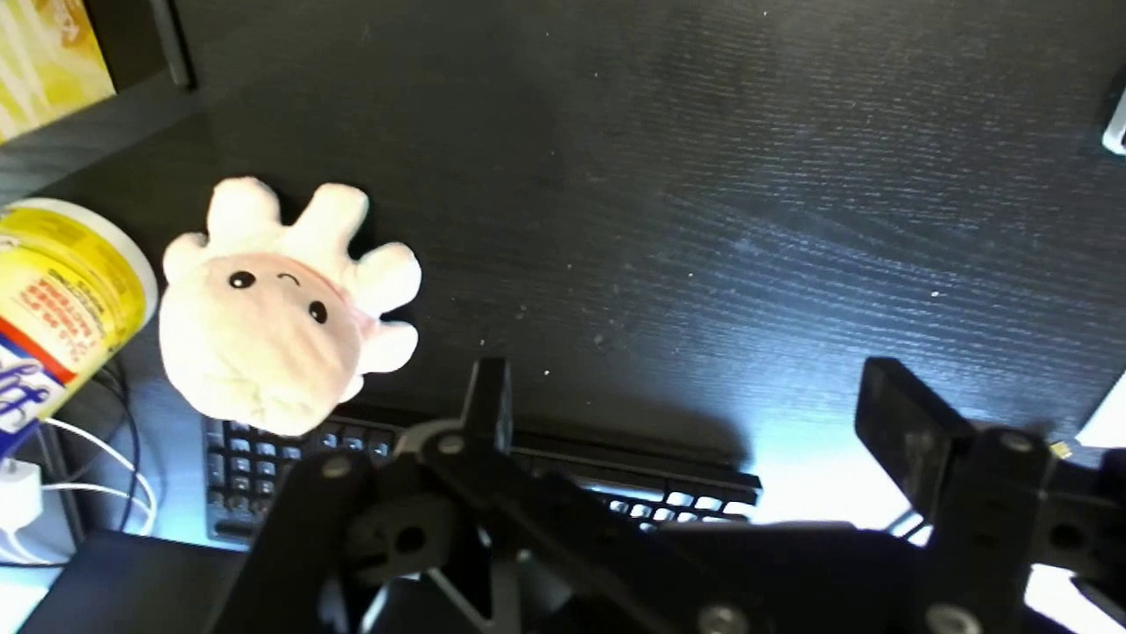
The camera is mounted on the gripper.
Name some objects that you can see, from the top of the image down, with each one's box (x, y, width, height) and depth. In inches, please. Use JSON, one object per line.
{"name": "yellow paper box", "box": [0, 0, 114, 144], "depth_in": 13.0}
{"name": "pink octopus plush toy", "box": [159, 178, 262, 258], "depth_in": 14.0}
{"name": "yellow plastic canister", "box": [0, 198, 158, 236], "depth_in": 14.9}
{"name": "black keyboard", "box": [203, 411, 559, 132], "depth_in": 19.7}
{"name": "white power adapter", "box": [0, 459, 43, 75], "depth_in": 20.7}

